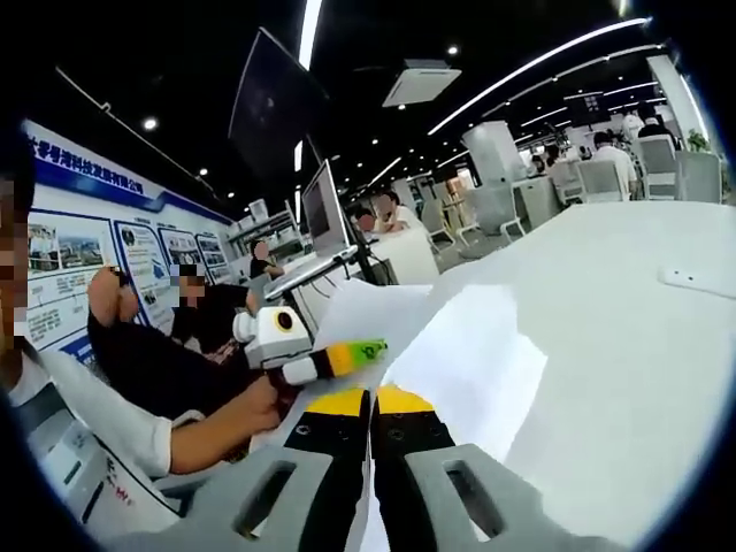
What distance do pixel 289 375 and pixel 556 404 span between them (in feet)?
0.82

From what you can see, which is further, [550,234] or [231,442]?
[550,234]

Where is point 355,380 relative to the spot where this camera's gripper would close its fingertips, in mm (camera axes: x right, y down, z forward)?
(-24, 41, 91)

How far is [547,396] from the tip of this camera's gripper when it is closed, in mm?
160

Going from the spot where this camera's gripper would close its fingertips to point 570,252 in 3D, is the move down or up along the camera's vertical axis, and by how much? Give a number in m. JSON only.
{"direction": "up", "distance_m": 0.113}

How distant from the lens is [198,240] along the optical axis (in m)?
2.91

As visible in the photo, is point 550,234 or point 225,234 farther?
point 225,234

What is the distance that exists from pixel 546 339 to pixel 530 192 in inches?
134.74

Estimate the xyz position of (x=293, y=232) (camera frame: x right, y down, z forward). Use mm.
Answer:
(-1527, -953, 4704)

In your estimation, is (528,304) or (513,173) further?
(513,173)

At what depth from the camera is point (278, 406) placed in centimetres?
26.8

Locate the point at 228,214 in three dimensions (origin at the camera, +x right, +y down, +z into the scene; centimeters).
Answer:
(-321.5, -149.2, 472.5)

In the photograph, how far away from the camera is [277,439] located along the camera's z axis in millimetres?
237

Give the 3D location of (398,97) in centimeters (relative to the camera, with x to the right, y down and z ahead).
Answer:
(41.3, -253.8, 264.3)

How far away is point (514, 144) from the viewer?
5.29m

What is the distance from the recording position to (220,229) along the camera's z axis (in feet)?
13.74

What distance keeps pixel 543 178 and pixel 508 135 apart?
428.6 centimetres

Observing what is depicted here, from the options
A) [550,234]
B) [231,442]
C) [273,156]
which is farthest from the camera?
[273,156]

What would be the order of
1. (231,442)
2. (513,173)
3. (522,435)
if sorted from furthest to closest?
(513,173) > (231,442) > (522,435)

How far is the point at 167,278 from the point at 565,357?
270.7 cm

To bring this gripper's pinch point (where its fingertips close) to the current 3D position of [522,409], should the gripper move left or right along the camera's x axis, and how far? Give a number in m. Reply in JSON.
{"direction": "right", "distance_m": 0.119}

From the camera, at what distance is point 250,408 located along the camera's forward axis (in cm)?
25.9

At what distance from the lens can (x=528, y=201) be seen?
2.75 metres

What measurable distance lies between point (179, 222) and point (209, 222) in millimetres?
1358

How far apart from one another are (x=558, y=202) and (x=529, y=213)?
527mm

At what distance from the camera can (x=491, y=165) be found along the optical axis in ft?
18.06

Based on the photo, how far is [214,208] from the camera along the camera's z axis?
411.8 centimetres
